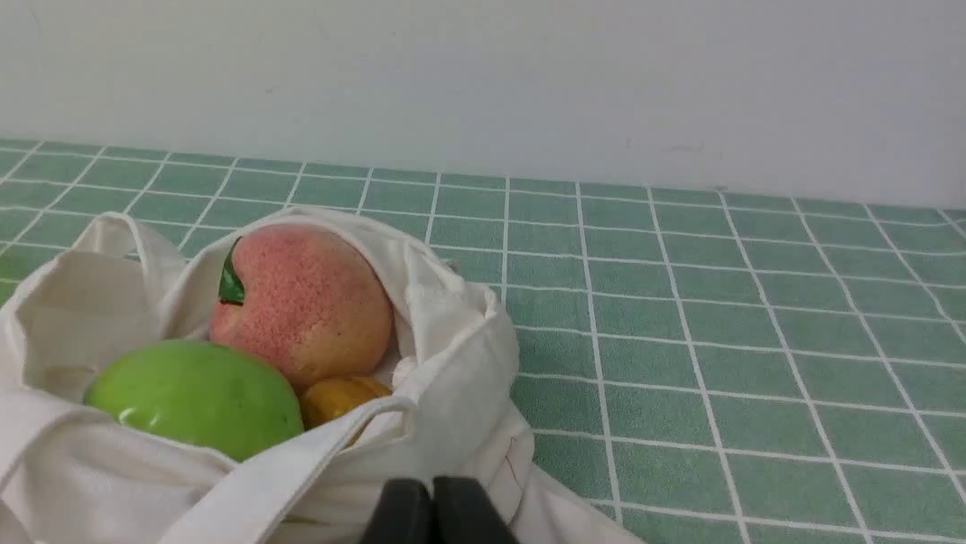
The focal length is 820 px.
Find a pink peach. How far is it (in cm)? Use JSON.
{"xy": [301, 299], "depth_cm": 33.1}
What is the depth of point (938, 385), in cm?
42.4
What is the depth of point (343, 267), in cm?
34.4
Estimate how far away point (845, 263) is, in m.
0.522
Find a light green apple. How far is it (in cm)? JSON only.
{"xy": [198, 397], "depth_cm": 27.3}
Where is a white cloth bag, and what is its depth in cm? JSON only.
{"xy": [109, 511], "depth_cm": 24.6}
